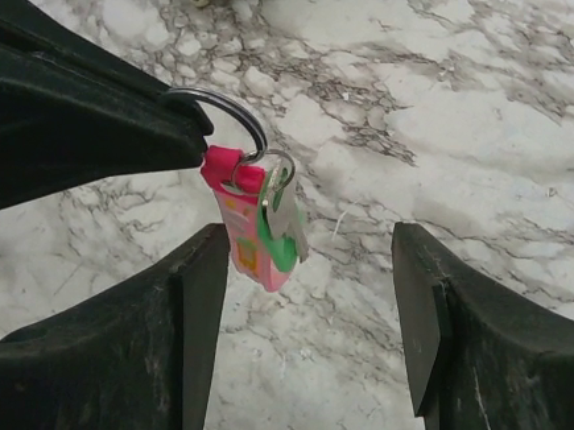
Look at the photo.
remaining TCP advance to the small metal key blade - 9 mm.
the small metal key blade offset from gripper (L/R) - Left: 9 mm.
